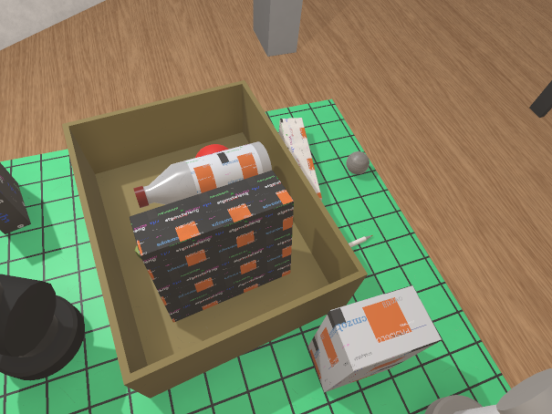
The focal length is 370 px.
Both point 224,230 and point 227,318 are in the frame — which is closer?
point 224,230

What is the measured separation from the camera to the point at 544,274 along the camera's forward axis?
1671mm

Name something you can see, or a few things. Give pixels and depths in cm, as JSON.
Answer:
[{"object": "box", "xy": [370, 337], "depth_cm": 37.5}, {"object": "ball", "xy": [358, 162], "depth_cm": 67.2}, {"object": "bottle", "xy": [204, 174], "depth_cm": 53.0}]

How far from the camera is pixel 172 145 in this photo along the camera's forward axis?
0.688 m

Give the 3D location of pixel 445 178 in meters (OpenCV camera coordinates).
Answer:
(0.903, -0.153, 1.952)

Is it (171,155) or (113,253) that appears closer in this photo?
(113,253)

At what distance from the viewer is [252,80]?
89.79 inches

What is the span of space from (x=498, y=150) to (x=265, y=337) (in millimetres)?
2111

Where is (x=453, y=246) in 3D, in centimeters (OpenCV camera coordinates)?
(83.3, 18.7, 172.2)

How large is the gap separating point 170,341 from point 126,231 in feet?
0.651

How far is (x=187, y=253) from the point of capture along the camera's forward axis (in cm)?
42.7

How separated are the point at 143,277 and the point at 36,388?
186 mm

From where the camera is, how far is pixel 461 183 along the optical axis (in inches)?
76.30

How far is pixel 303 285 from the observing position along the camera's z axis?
1.873ft

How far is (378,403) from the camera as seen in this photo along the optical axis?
0.489 meters

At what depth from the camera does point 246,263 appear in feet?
1.631

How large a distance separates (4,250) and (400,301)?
0.584 metres
